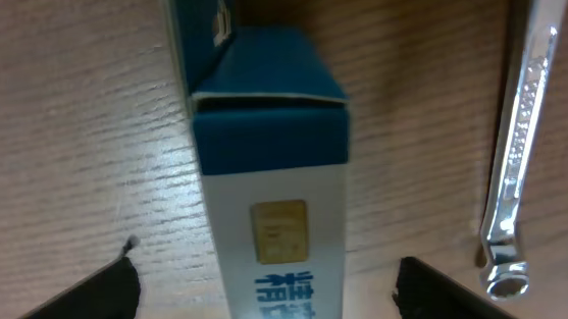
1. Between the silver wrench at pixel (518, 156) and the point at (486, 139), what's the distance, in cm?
1.2 cm.
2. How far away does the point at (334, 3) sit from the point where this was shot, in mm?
105 mm.
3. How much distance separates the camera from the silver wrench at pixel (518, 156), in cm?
12.5 cm.
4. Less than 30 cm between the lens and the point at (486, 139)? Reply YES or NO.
YES.
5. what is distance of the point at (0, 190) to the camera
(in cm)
13.1 cm.
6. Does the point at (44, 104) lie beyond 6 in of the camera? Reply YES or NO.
NO.
